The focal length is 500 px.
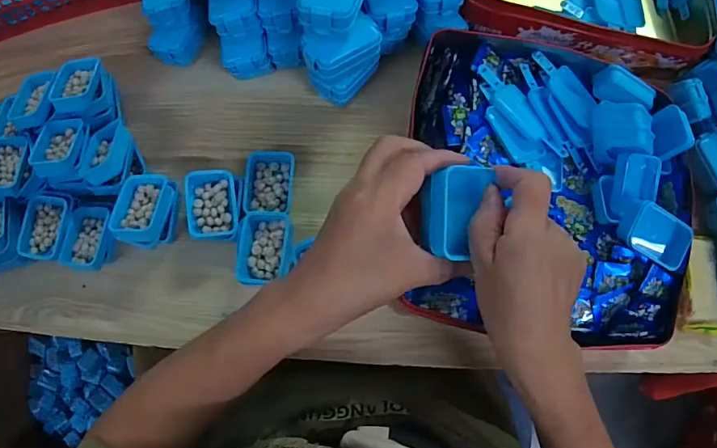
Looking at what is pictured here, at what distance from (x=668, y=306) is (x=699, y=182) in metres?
0.165

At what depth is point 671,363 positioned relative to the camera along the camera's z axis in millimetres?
402

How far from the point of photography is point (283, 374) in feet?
1.374

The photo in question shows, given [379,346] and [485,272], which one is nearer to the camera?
[485,272]

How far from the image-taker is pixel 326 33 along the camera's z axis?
347mm

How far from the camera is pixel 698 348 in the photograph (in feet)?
1.336

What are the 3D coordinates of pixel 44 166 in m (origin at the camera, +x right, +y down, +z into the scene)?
(-0.269, -0.059, 0.364)

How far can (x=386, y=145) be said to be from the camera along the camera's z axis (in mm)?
308

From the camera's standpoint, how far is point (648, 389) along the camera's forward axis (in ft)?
2.348

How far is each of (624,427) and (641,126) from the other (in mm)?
1074

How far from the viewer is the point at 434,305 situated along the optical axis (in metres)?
0.397

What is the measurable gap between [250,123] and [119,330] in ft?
0.754

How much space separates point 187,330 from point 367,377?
0.550 ft

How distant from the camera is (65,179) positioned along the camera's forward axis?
15.35 inches

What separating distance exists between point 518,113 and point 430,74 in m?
0.084

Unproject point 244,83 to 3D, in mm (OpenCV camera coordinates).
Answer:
(-110, -139, 463)

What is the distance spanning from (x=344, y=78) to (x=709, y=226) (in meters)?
0.386

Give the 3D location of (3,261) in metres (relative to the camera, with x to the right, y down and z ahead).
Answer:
(-0.325, 0.021, 0.369)

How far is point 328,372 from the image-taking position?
410mm
